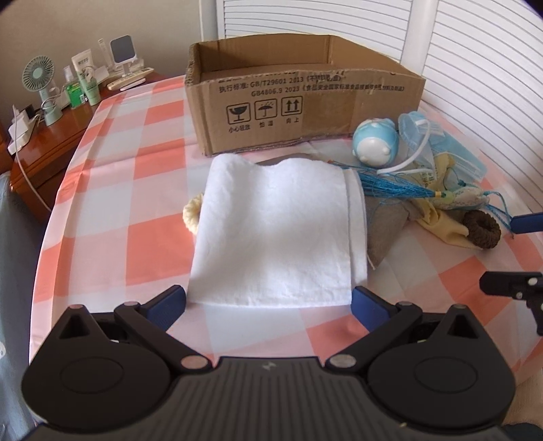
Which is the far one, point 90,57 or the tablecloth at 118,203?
point 90,57
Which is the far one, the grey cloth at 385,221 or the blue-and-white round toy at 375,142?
the blue-and-white round toy
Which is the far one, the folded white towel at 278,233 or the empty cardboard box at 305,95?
the empty cardboard box
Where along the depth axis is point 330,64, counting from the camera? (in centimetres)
approx. 39.2 centimetres
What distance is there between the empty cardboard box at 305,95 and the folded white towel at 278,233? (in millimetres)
approx. 138 millimetres
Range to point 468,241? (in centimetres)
approx. 17.0 centimetres
